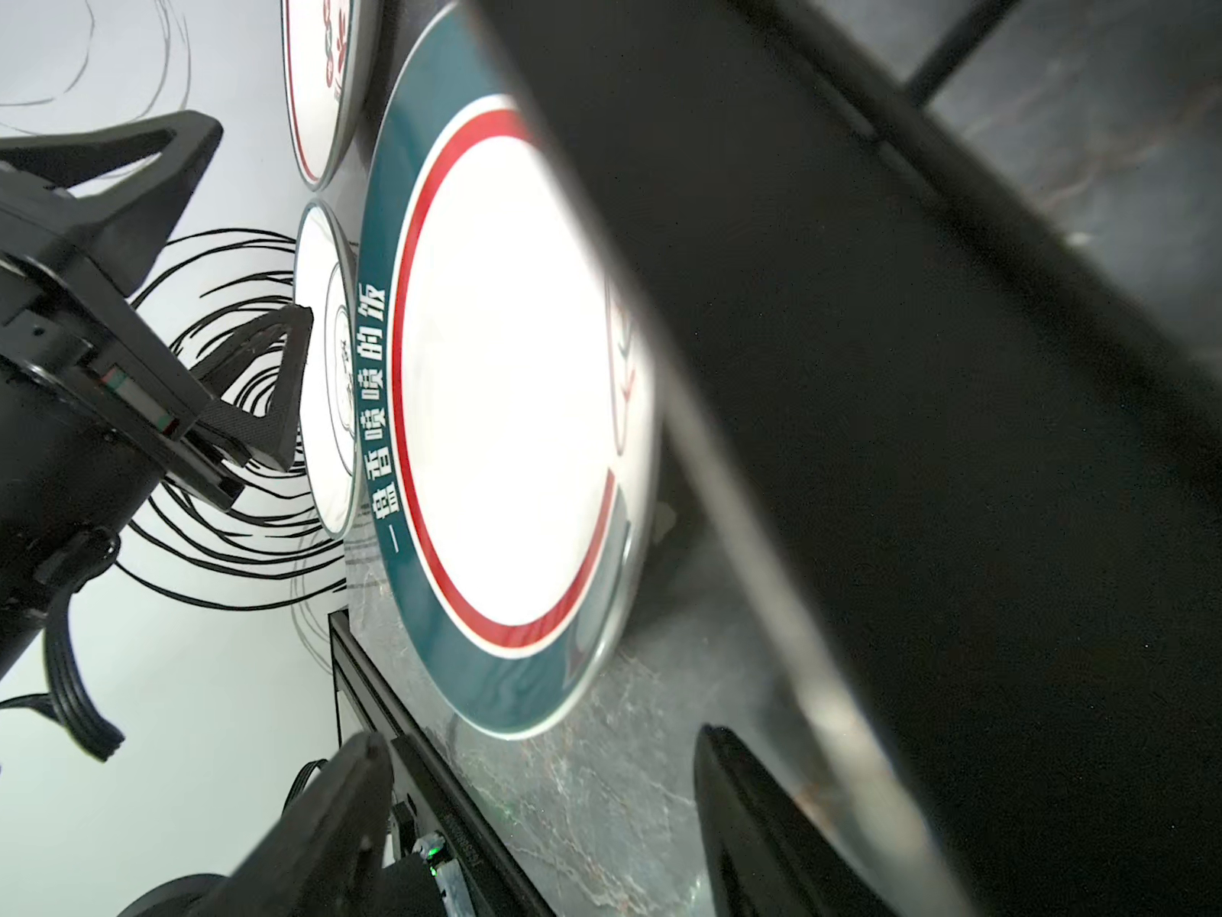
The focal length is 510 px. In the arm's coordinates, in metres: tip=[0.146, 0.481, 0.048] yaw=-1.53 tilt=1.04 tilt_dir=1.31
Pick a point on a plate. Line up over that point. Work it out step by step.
Plate: at (502, 361)
Spot straight below the gripper: (696, 679)
Offset right in the image ≈ -0.075 m
Offset up in the image ≈ 0.063 m
Image right, in the arm's axes = (cos(yaw), sin(yaw)) = (cos(-1.53), sin(-1.53)) = (0.041, -0.999)
Image up, in the arm's axes = (-sin(yaw), cos(yaw)) = (0.999, 0.041)
Move = offset right × image right + offset up × image up = -0.075 × (0.041, -0.999) + 0.063 × (0.999, 0.041) = (0.060, 0.078) m
New position = tip + move = (0.146, 0.481) + (0.060, 0.078) = (0.206, 0.559) m
Length of the move = √(0.060² + 0.078²) = 0.098 m
Lined up before the move (within 0.02 m)? 0.098 ≥ 0.02, so no
